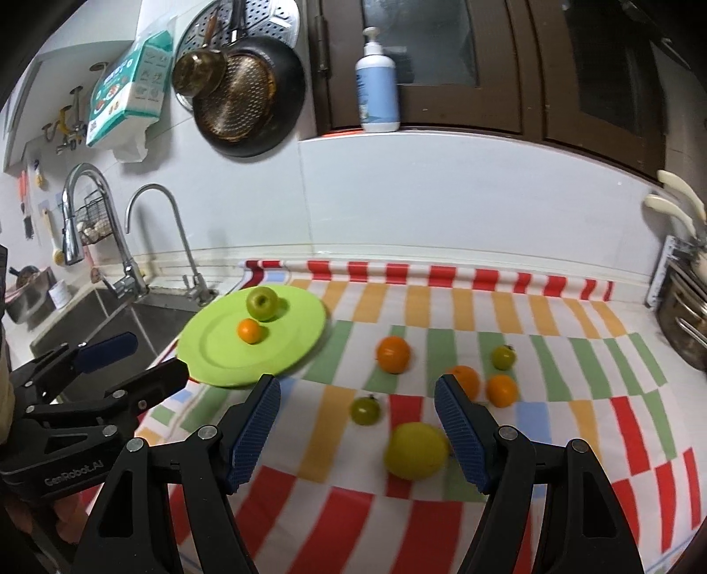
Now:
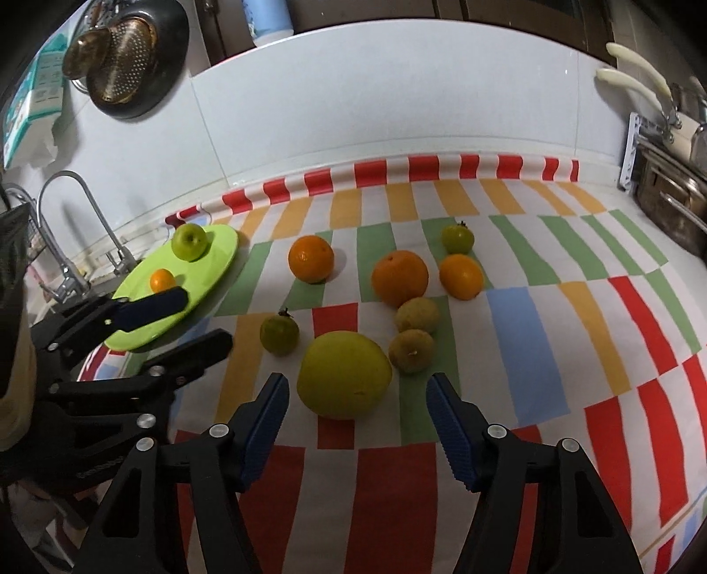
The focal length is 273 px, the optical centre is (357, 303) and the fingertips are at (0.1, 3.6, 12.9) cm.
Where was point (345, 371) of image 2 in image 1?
[423, 450]
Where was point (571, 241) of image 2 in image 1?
[589, 363]
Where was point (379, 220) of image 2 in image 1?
[444, 325]
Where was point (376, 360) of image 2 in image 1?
[439, 444]
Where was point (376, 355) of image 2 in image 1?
[440, 440]
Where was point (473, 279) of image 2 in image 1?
[509, 394]
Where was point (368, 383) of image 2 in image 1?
[434, 459]
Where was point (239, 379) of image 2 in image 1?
[324, 437]
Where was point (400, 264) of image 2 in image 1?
[462, 377]
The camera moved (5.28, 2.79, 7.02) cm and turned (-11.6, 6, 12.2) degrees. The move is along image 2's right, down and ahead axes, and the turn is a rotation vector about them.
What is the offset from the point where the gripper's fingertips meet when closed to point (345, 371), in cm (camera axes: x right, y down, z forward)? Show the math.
Match in image 1: (423, 450)
Lens distortion: too large to triangulate
Depth: about 12.7 cm
Right of the camera = (x - centre x) * depth / focal length = (345 - 357) * 12.7 / 273 = -0.6 cm
Down from the camera = (y - centre y) * depth / focal length = (371 - 303) * 12.7 / 273 = 3.2 cm
Offset = (right, down, depth) - fingertips = (-0.6, 3.2, 12.7) - (0.1, 3.6, 12.9) = (-0.7, -0.4, -0.2) cm
Between the fingers? yes
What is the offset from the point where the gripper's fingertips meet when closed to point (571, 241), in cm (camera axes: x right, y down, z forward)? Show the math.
Match in image 1: (589, 363)
Lens distortion: too large to triangulate
Depth: about 22.2 cm
Right of the camera: about 23.0 cm
Down from the camera: about -6.7 cm
Offset = (right, down, depth) - fingertips = (23.0, -6.7, 22.2) - (0.1, 3.6, 12.9) = (22.9, -10.3, 9.3) cm
Between the fingers? no
